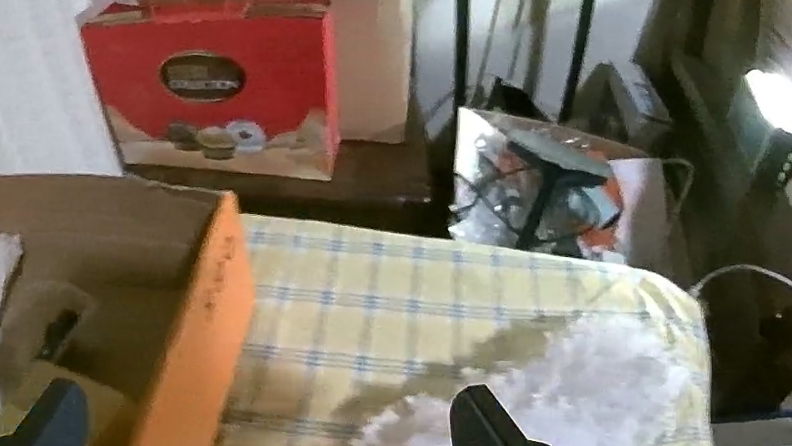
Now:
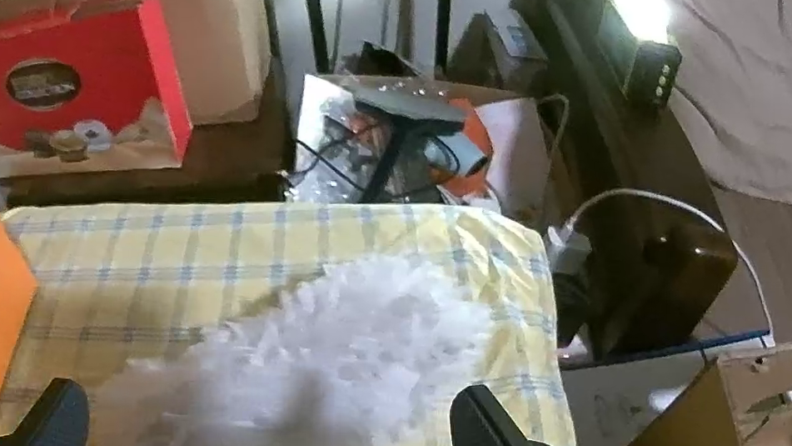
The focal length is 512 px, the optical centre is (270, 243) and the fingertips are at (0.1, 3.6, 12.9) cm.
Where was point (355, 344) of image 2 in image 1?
[608, 396]
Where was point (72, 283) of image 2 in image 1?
[292, 302]
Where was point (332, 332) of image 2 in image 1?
[591, 383]
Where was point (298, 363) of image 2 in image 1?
[566, 409]
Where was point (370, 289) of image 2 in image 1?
[617, 347]
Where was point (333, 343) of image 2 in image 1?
[591, 393]
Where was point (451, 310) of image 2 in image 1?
[673, 371]
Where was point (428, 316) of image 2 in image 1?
[660, 375]
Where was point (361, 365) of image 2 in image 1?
[612, 414]
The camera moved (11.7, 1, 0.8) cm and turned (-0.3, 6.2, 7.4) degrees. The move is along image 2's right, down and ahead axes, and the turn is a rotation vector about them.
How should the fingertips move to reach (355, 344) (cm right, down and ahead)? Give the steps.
Match in image 1: (608, 396)
Lens distortion: too large to triangulate
Depth ≈ 21.6 cm
Right of the camera = (x − centre x) × depth ÷ focal length = (355 − 270) × 21.6 ÷ 512 = 3.6 cm
Down from the camera = (y − centre y) × depth ÷ focal length = (344 − 243) × 21.6 ÷ 512 = 4.3 cm
From the fingertips = (right, down, depth) − fingertips = (3.6, 4.3, 21.6) − (0.1, 3.6, 12.9) = (3.5, 0.7, 8.7) cm
Would closing now pinch that exact spot? no
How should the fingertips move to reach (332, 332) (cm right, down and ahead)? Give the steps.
Match in image 1: (591, 383)
Lens distortion: too large to triangulate
Depth ≈ 21.9 cm
Right of the camera = (x − centre x) × depth ÷ focal length = (332 − 270) × 21.9 ÷ 512 = 2.7 cm
Down from the camera = (y − centre y) × depth ÷ focal length = (332 − 243) × 21.9 ÷ 512 = 3.8 cm
From the fingertips = (right, down, depth) − fingertips = (2.7, 3.8, 21.9) − (0.1, 3.6, 12.9) = (2.6, 0.2, 9.0) cm
Would closing now pinch that exact spot? no
